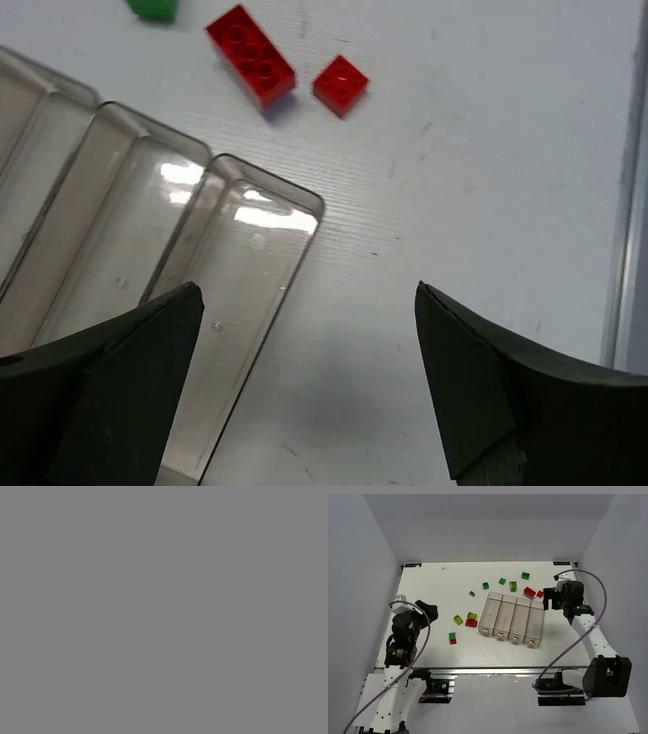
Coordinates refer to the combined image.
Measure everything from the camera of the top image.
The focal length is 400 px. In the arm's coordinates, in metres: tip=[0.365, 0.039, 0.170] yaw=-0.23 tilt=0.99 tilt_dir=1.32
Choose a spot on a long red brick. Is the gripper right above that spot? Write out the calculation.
Long red brick: pixel (251, 56)
Going straight down, the gripper lands at: (308, 291)
Gap right in the picture ≈ -0.043 m
Gap up in the picture ≈ 0.165 m
Picture right, in the arm's axes = (cos(yaw), sin(yaw)) = (cos(-0.23), sin(-0.23)) = (0.974, -0.228)
Picture up, in the arm's axes = (-sin(yaw), cos(yaw)) = (0.228, 0.974)
Move = gap right · picture right + gap up · picture up = -0.043 · (0.974, -0.228) + 0.165 · (0.228, 0.974) = (-0.004, 0.171) m
Goal = tip + move = (0.365, 0.039) + (-0.004, 0.171) = (0.361, 0.210) m
Length of the move = √((-0.004)² + 0.171²) = 0.171 m
Lined up (within 0.02 m)? 0.171 ≥ 0.02, so no
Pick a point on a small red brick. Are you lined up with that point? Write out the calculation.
Small red brick: pixel (341, 83)
Going straight down, the gripper lands at: (308, 291)
Gap right in the picture ≈ 0.022 m
Gap up in the picture ≈ 0.154 m
Picture right, in the arm's axes = (cos(yaw), sin(yaw)) = (cos(-0.23), sin(-0.23)) = (0.974, -0.228)
Picture up, in the arm's axes = (-sin(yaw), cos(yaw)) = (0.228, 0.974)
Move = gap right · picture right + gap up · picture up = 0.022 · (0.974, -0.228) + 0.154 · (0.228, 0.974) = (0.057, 0.145) m
Goal = tip + move = (0.365, 0.039) + (0.057, 0.145) = (0.422, 0.184) m
Length of the move = √(0.057² + 0.145²) = 0.156 m
Lined up (within 0.02 m)? 0.156 ≥ 0.02, so no
